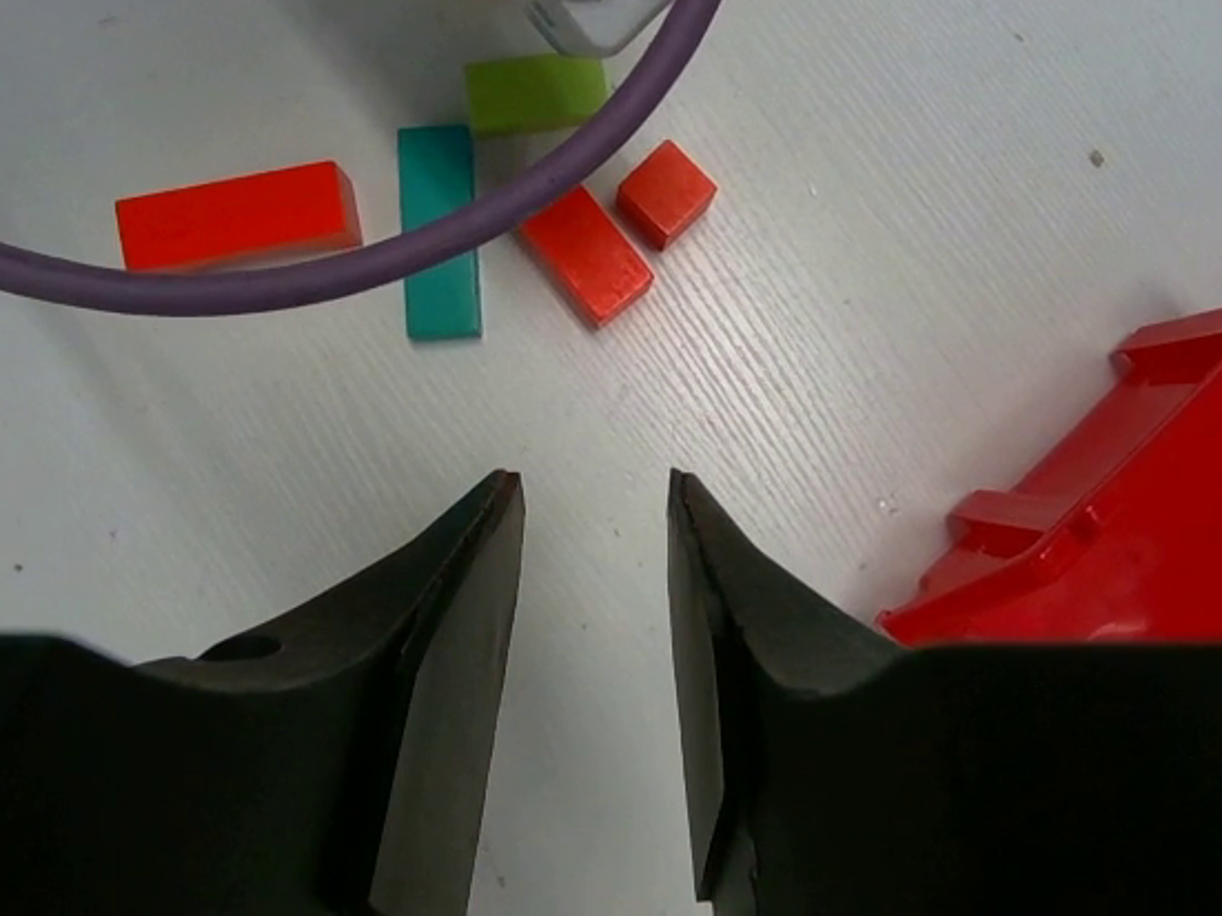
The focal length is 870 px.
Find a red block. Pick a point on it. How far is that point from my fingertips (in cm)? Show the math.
Where the fingertips would meet: at (593, 493), depth ≈ 14.9 cm
Red block: at (287, 211), depth ≈ 29.3 cm
Forward = object depth − fingertip depth = 29.3 − 14.9 = 14.4 cm
Right of the fingertips ≈ -11.0 cm
Down from the fingertips ≈ -7.9 cm
Distance = √(forward² + right² + down²) = √(14.4² + (-11.0)² + (-7.9)²) = 19.8 cm
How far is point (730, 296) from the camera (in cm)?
32.2
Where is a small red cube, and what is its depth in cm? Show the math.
Position in the image: (666, 194)
Opposite edges: (634, 225), (695, 164)
Apparent size = √((695 − 634)² + (225 − 164)²) = 86 px
True size ≈ 3.0 cm
Distance = focal length × true size / apparent size = 870 × 3.0 / 86 = 30.3 cm
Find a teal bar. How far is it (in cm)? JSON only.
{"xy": [440, 296], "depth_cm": 30.6}
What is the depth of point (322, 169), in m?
0.29
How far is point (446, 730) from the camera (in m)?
0.09
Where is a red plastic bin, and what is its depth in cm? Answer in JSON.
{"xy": [1178, 517], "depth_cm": 32.3}
